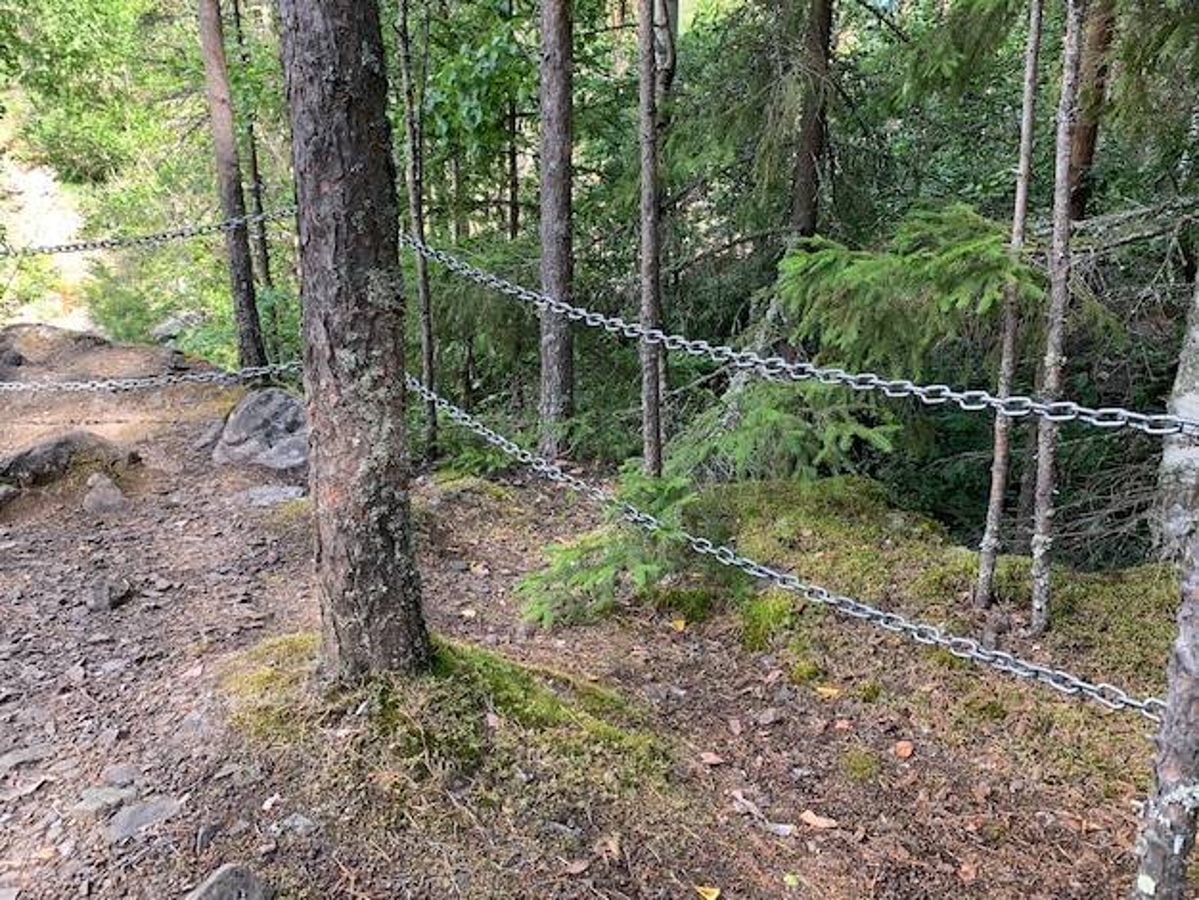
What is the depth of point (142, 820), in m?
2.496
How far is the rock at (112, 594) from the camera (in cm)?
438.3
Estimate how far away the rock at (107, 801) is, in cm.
259.4
